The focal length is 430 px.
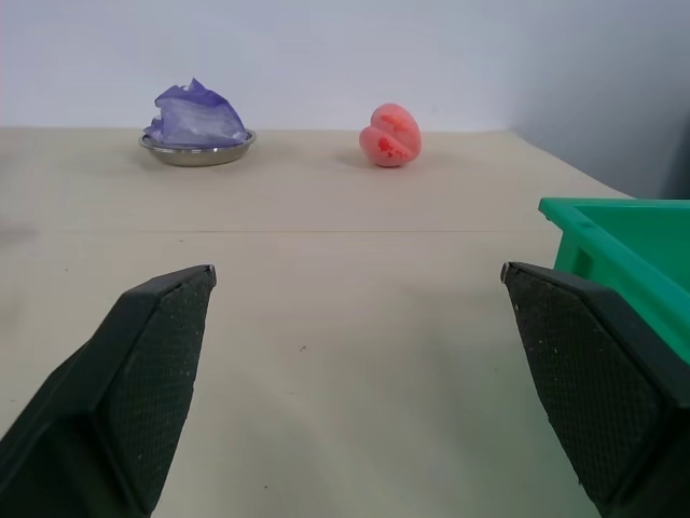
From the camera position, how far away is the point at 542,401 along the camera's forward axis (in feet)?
0.279

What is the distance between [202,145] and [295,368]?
363mm

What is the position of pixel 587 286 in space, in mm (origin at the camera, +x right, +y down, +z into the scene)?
(46, 5, 78)

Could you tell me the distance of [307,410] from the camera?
0.630 ft

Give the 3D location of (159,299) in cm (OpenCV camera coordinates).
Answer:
(-3.2, 0.7, 7.5)

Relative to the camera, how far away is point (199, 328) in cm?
9.4

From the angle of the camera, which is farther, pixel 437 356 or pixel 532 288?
pixel 437 356

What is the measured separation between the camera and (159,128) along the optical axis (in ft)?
1.614

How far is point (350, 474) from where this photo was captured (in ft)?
0.544

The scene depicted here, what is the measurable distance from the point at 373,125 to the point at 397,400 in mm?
382

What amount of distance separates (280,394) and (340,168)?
1.222ft

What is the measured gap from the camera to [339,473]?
0.166 meters

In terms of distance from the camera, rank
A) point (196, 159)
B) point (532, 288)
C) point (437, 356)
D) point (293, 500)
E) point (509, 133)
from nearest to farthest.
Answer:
point (532, 288), point (293, 500), point (437, 356), point (196, 159), point (509, 133)

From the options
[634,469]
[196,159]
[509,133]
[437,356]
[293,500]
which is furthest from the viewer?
[509,133]

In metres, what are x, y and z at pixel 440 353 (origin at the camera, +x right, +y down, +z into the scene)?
(0.055, 0.051, 0.229)

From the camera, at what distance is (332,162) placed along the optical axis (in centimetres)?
54.8

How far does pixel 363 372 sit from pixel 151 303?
15.8 cm

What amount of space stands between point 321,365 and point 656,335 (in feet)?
0.560

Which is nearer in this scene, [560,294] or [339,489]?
[560,294]

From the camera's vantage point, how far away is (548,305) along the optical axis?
8.4 centimetres

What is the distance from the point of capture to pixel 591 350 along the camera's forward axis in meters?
0.070
